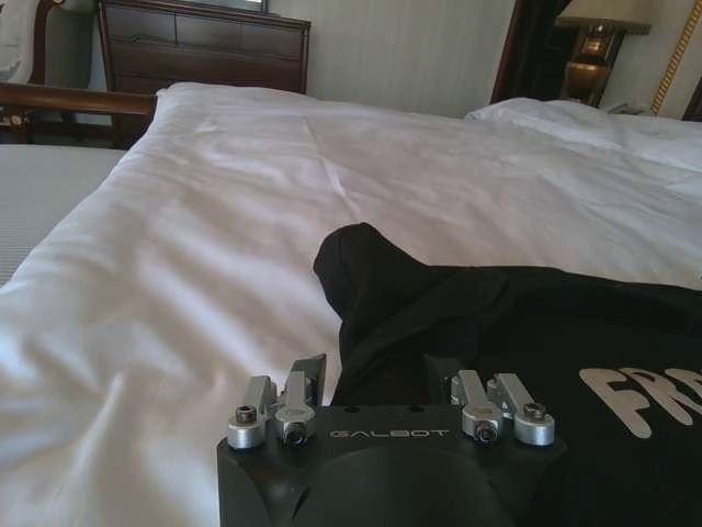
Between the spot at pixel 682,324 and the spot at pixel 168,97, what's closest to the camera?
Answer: the spot at pixel 682,324
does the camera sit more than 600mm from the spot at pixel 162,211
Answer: nope
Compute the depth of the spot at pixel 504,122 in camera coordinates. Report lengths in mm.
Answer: 1516mm
